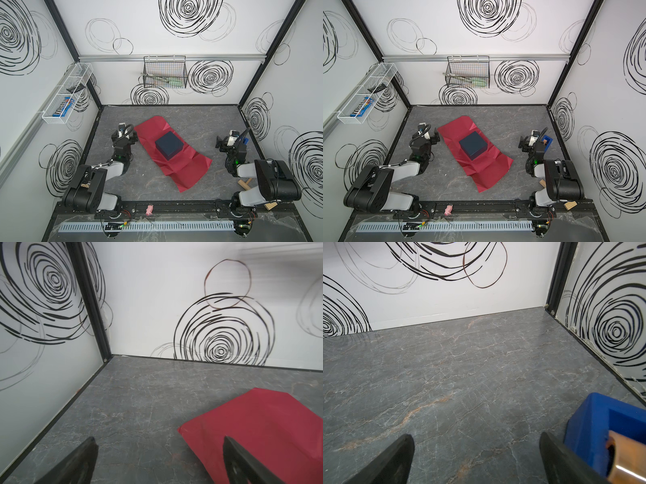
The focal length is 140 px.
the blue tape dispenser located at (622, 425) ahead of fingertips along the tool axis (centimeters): 2.4
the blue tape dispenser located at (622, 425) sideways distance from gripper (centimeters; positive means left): -13.1
